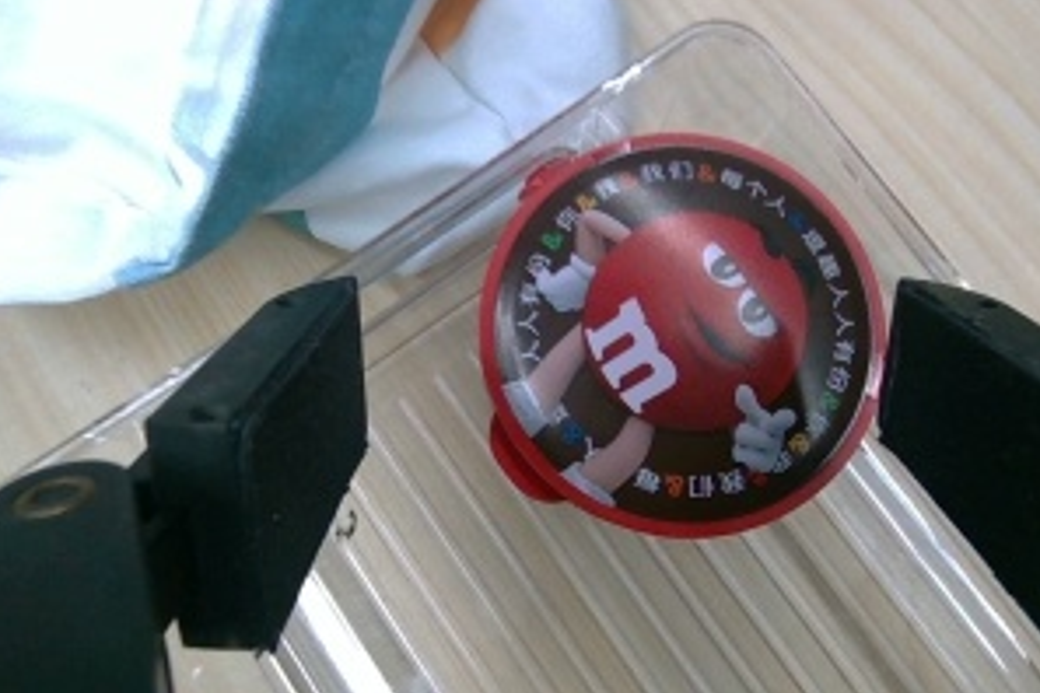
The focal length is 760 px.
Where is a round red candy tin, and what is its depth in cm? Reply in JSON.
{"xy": [684, 327], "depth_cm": 11.6}
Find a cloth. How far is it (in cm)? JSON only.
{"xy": [152, 43], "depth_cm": 16.4}
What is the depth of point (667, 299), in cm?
11.6
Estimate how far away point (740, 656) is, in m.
0.18
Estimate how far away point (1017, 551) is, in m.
0.07
